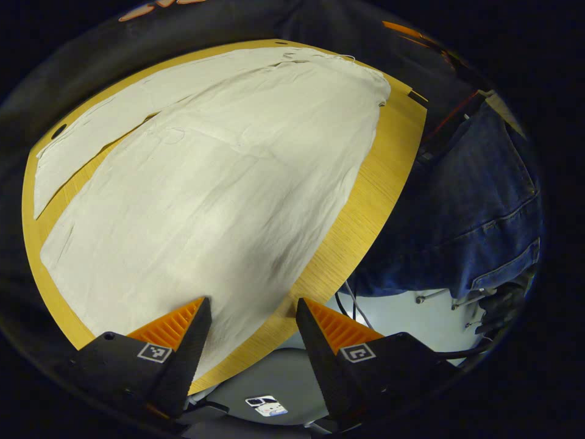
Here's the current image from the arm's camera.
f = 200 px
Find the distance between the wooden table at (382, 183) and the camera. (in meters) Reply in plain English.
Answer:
The wooden table at (382, 183) appears at a camera distance of 0.207 m.
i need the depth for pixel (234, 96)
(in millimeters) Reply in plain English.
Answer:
The range from the camera to pixel (234, 96) is 209 mm.
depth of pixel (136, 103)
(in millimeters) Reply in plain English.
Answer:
The camera sees pixel (136, 103) at a depth of 178 mm.
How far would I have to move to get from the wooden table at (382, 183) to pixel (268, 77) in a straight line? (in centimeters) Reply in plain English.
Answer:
The estimated distance from pixel (268, 77) to the wooden table at (382, 183) is 25.7 cm.
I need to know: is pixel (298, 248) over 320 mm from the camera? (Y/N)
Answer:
N.
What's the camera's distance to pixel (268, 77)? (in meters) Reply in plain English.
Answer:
Pixel (268, 77) sits 0.238 m from the camera.
